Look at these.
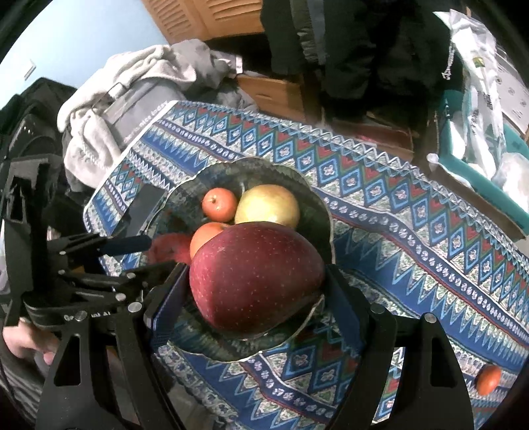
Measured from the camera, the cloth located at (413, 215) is 182 mm away.
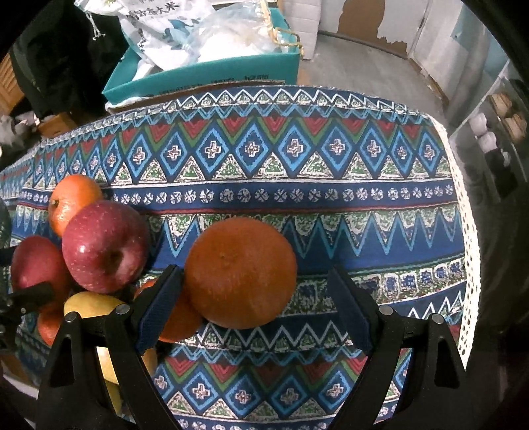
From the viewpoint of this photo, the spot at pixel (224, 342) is 132 mm away.
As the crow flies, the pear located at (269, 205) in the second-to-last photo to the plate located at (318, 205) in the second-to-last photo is 49 mm.
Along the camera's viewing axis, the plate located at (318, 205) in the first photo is 199 mm out.
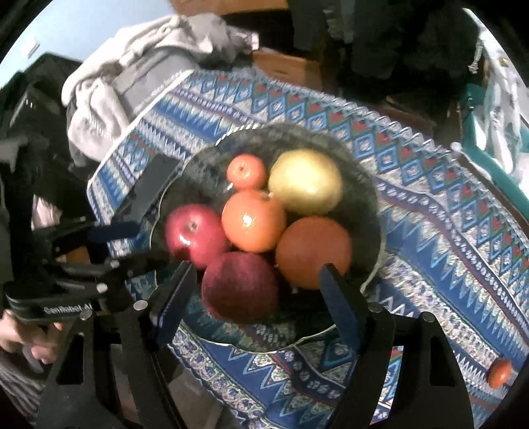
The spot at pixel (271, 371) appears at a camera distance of 161 mm.
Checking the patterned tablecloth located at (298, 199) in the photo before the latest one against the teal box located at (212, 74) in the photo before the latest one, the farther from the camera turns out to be the teal box.
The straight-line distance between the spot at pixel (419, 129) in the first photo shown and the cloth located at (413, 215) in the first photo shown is 483 mm.
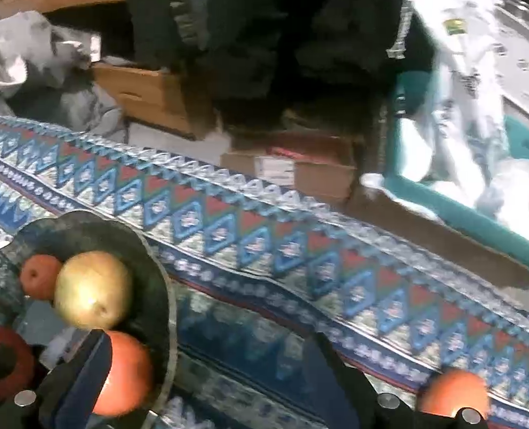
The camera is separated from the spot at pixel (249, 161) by 630 mm.
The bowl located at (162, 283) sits 211 mm from the camera.
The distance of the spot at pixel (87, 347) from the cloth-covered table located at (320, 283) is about 193 mm.
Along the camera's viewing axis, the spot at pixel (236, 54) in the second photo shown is 259 mm out.
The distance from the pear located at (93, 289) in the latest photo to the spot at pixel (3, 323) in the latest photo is 164 mm.
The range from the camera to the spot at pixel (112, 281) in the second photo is 110 mm.
